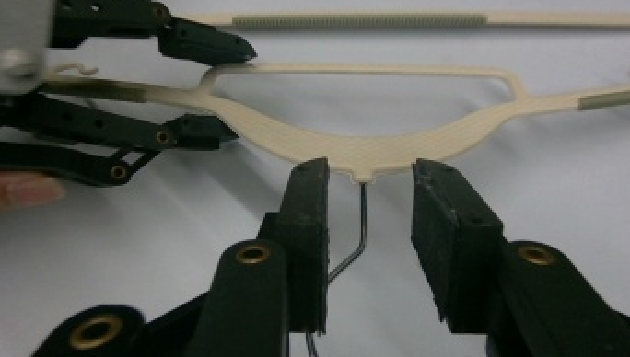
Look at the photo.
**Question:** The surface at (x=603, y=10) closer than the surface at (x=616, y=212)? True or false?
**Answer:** false

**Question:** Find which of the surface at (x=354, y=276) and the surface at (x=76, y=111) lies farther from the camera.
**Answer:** surface at (x=354, y=276)

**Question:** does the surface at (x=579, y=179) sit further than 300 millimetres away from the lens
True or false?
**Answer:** false

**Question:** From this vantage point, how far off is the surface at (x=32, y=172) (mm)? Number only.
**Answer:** 138

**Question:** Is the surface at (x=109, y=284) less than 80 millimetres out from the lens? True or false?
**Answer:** false

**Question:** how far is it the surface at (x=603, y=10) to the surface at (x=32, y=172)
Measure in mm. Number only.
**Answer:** 293

